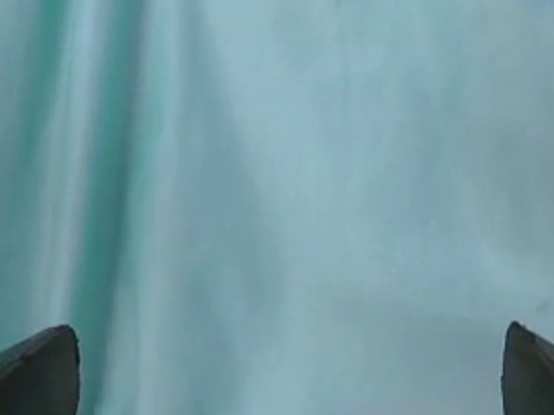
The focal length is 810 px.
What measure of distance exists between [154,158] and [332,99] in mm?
67

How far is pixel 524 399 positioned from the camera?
0.128 m

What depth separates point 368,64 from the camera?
0.862ft

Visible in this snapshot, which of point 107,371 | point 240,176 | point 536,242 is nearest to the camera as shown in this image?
point 536,242

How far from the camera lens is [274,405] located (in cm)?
28.9

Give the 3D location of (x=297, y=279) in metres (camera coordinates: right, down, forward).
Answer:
(0.007, 0.025, 0.280)

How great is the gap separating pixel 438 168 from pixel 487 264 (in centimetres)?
3.6

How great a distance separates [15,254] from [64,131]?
0.170 ft

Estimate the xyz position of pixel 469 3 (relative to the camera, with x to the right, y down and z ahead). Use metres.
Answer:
(0.060, -0.064, 0.252)

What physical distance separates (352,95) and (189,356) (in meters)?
0.112

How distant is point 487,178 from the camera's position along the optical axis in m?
0.258

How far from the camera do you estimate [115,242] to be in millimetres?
296

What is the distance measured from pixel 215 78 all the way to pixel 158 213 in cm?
5.2

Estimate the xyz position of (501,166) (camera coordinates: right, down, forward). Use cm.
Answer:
(7.3, -1.3, 25.7)

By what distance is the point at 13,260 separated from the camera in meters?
0.308

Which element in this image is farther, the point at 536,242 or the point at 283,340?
the point at 283,340

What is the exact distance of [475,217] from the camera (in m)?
0.261

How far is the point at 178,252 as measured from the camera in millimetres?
290

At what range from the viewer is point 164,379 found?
0.982 feet

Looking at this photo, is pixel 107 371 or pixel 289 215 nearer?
pixel 289 215

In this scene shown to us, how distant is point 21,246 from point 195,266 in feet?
0.227

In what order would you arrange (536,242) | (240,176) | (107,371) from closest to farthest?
(536,242)
(240,176)
(107,371)

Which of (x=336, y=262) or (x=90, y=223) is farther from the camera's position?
(x=90, y=223)
